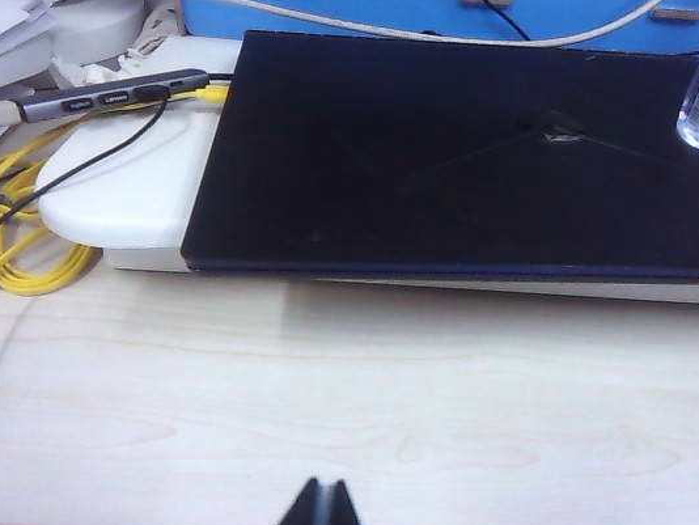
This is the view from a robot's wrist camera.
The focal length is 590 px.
the spot at (553, 477) further than 10 centimetres from cam
(yes/no)
yes
the spot at (207, 96) further than 20 centimetres from cam
(yes/no)
yes
the spot at (589, 448) further than 20 centimetres from cam
(yes/no)
yes
the spot at (670, 47) further than 30 centimetres from cam
(yes/no)
yes
the spot at (30, 170) further than 20 centimetres from cam
(yes/no)
yes
the spot at (677, 211) further than 57 centimetres from cam
(yes/no)
no
